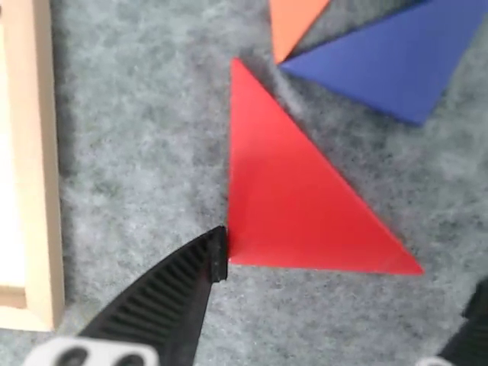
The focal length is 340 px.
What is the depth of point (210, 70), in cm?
11.1
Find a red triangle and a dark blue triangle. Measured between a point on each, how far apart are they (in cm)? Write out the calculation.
Red triangle: at (297, 207), depth ≈ 11.3 cm
Dark blue triangle: at (389, 57), depth ≈ 10.2 cm
Gap in the image plane ≈ 5.1 cm
Depth gap = 11.3 - 10.2 = 1.1 cm
Distance = sqrt(gap in the image plane^2 + depth gap^2) = sqrt(5.1^2 + 1.1^2) = 5.2 cm
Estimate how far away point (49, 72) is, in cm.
11.0
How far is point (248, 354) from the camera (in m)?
0.143
